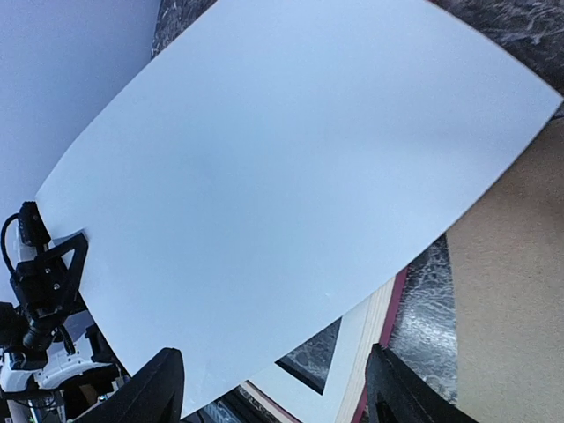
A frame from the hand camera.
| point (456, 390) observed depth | 15.7 cm |
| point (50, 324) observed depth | 25.5 cm |
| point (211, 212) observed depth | 23.3 cm |
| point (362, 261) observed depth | 18.4 cm |
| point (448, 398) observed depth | 16.0 cm |
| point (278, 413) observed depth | 27.4 cm |
